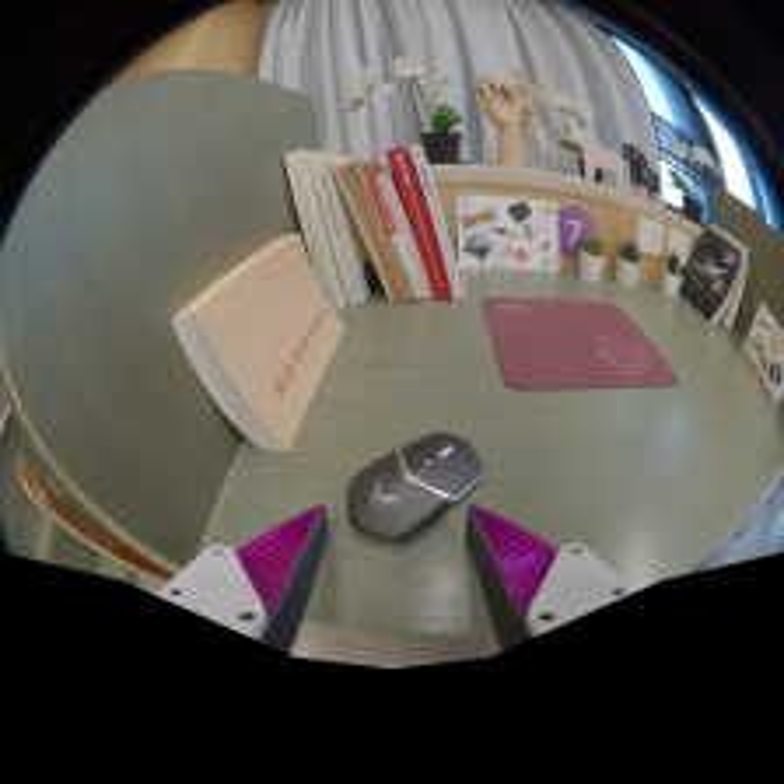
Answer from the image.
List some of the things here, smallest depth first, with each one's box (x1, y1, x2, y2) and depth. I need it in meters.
- black computer mouse: [346, 434, 483, 539]; 0.198 m
- beige book: [172, 234, 343, 452]; 0.264 m
- white book: [410, 147, 466, 298]; 0.333 m
- red book: [385, 147, 452, 301]; 0.336 m
- brown book: [340, 161, 416, 304]; 0.338 m
- red mouse pad: [483, 298, 679, 388]; 0.347 m
- white book: [284, 150, 346, 312]; 0.357 m
- white book: [378, 172, 434, 298]; 0.410 m
- white book: [308, 150, 371, 304]; 0.423 m
- small potted plant: [616, 242, 640, 287]; 0.453 m
- small potted plant: [581, 234, 606, 280]; 0.472 m
- sticker sheet: [455, 196, 560, 273]; 0.514 m

